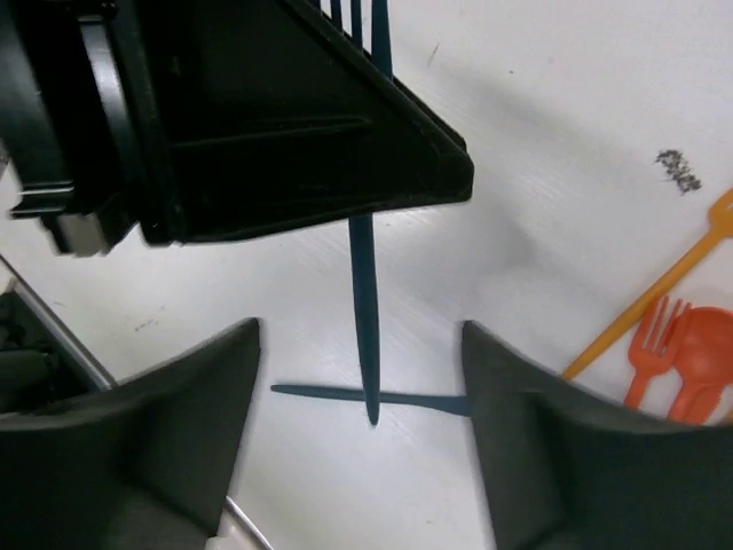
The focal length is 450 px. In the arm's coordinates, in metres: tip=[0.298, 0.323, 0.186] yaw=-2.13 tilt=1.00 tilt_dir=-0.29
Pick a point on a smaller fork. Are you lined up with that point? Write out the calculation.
Smaller fork: pixel (653, 350)
Going straight down, the gripper lands at: (461, 318)
Error right in the picture ≈ 0.112 m
Error up in the picture ≈ -0.016 m
Picture right, in the arm's axes = (cos(yaw), sin(yaw)) = (cos(-2.13), sin(-2.13)) = (-0.531, -0.848)
Picture up, in the arm's axes = (-sin(yaw), cos(yaw)) = (0.848, -0.531)
Move = error right × picture right + error up × picture up = 0.112 × (-0.531, -0.848) + (-0.016) × (0.848, -0.531) = (-0.073, -0.086) m
New position = tip + move = (0.298, 0.323) + (-0.073, -0.086) = (0.225, 0.237) m
Length of the move = √((-0.073)² + (-0.086)²) = 0.113 m
Lined up (within 0.02 m)? 0.113 ≥ 0.02, so no
